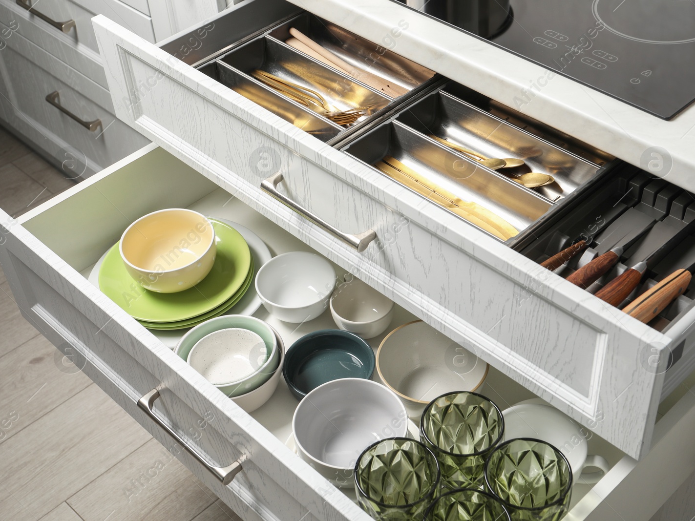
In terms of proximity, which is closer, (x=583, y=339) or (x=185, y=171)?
(x=583, y=339)

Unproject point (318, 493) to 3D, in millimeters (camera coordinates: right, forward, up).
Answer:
(-29, 703, -232)

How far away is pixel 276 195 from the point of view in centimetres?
88

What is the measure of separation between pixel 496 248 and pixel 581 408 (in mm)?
194

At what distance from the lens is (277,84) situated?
1087 millimetres

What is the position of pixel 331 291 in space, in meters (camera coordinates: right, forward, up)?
(-0.03, 1.11, -0.05)

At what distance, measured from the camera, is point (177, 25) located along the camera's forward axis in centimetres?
135

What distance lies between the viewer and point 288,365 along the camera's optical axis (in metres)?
1.03

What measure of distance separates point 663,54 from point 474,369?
49 centimetres

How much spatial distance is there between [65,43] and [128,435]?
93cm

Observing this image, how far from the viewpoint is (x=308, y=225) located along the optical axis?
0.93m

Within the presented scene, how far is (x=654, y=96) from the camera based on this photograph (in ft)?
2.50

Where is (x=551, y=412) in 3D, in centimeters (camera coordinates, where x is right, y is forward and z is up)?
(27, 92, -20)

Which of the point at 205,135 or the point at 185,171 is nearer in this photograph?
the point at 205,135

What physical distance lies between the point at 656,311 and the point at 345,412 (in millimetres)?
448

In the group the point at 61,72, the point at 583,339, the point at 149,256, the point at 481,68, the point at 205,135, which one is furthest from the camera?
the point at 61,72

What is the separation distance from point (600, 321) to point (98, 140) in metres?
1.51

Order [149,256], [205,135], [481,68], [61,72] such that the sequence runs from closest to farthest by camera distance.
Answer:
[481,68]
[205,135]
[149,256]
[61,72]

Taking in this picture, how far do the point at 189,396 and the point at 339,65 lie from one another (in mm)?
565

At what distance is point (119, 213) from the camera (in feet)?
3.93

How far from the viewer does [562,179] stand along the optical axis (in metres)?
0.94

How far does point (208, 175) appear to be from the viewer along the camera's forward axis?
104cm
